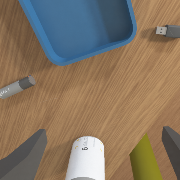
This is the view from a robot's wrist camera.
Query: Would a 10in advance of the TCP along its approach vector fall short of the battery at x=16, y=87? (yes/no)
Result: no
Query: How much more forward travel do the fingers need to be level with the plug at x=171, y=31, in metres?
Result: Around 0.123m to go.
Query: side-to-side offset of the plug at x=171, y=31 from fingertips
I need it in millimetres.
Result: 79mm to the right.
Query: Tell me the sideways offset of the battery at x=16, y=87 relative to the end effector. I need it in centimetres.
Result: Roughly 11.3cm to the left.
